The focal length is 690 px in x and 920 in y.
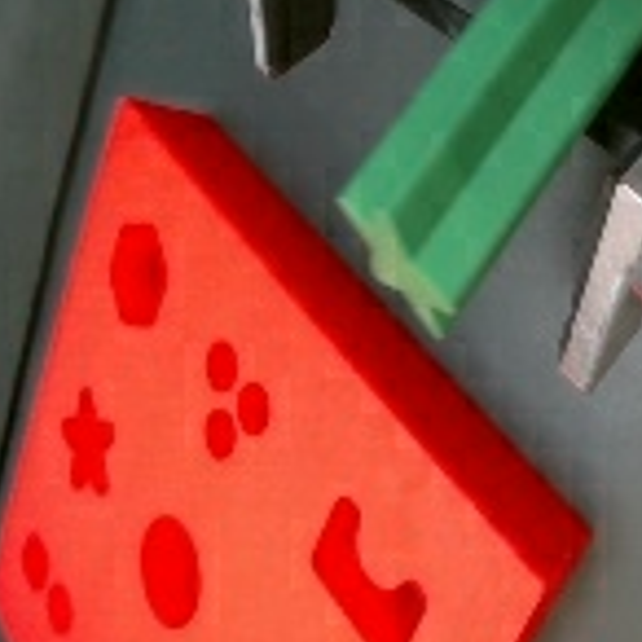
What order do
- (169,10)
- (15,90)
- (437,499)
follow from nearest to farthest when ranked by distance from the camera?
(437,499), (169,10), (15,90)

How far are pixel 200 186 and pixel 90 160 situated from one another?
5.99 inches

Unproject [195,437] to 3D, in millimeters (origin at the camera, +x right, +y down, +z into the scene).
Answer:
(-50, 35, 284)

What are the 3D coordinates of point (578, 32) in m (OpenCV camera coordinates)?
(0.060, -0.051, 0.155)

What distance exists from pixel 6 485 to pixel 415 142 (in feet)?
1.331

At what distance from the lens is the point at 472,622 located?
0.689 ft

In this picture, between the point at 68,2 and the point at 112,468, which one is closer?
the point at 112,468

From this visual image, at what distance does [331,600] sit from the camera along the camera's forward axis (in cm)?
24.4

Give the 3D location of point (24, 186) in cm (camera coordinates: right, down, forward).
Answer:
(-16.9, -5.8, 40.7)

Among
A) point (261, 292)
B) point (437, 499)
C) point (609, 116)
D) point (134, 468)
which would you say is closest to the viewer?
point (609, 116)

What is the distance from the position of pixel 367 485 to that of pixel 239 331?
69 millimetres

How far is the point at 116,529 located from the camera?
0.318 m

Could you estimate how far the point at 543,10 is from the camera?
0.497 ft

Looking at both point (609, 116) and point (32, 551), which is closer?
point (609, 116)

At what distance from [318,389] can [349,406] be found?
14 millimetres

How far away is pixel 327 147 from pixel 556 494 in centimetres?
14.4

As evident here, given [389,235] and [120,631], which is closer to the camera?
[389,235]

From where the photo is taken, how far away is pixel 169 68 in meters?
0.359

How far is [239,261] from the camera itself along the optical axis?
26.4cm

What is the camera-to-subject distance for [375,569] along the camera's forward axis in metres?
0.232

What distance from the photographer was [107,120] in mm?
392

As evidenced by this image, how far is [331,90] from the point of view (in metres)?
0.296

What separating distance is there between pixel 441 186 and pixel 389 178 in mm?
14
